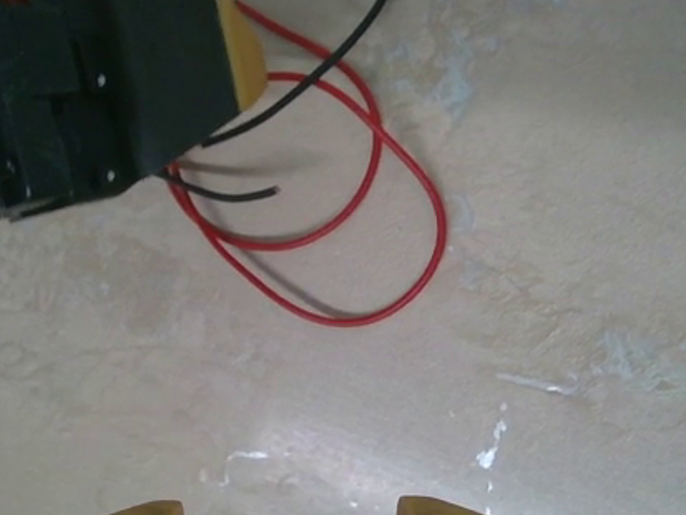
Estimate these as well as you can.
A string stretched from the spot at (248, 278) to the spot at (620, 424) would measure 14.7cm.
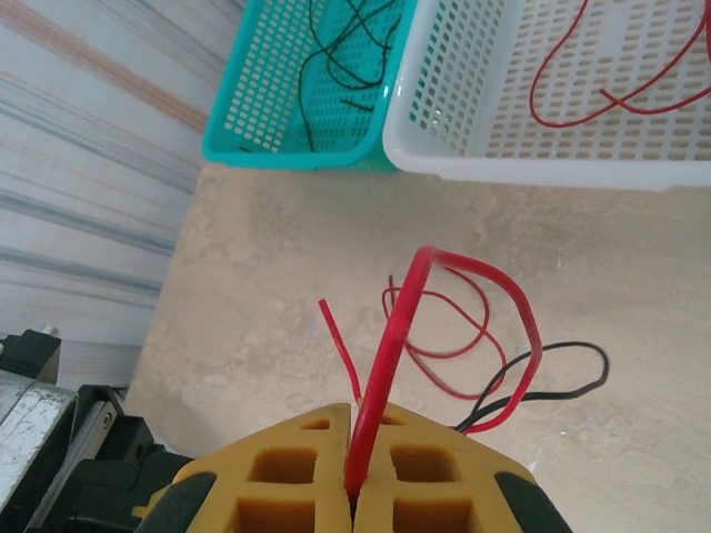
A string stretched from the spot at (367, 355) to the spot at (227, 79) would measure 36.8cm.
